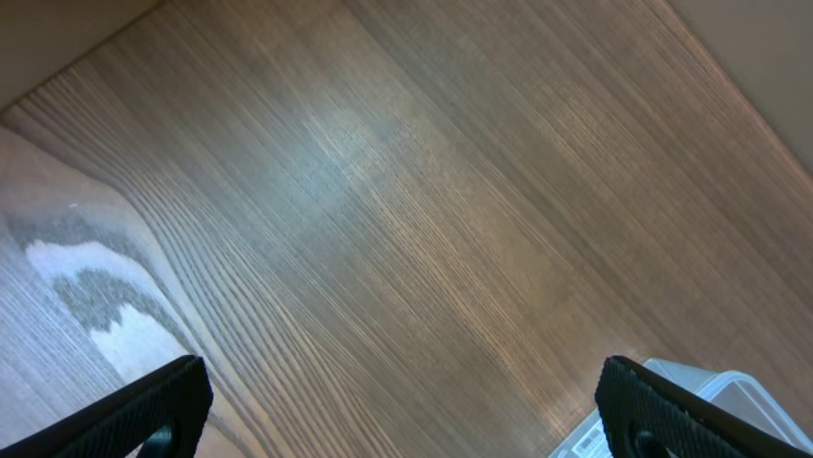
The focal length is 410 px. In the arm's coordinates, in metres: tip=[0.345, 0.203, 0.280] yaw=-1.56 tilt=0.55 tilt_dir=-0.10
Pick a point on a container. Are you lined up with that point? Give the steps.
Container: at (732, 389)
Where the gripper would land: (384, 295)
Offset right in the image ≈ 0.265 m
Offset up in the image ≈ -0.064 m
Image right, in the arm's axes = (cos(yaw), sin(yaw)) = (cos(-1.56), sin(-1.56)) = (0.011, -1.000)
Image up, in the arm's axes = (-sin(yaw), cos(yaw)) = (1.000, 0.011)
Move = offset right × image right + offset up × image up = 0.265 × (0.011, -1.000) + (-0.064) × (1.000, 0.011) = (-0.061, -0.266) m
Goal = tip + move = (0.345, 0.203) + (-0.061, -0.266) = (0.284, -0.063) m
Distance to move = √((-0.061)² + (-0.266)²) = 0.273 m
Lined up (within 0.02 m)? 0.273 ≥ 0.02, so no
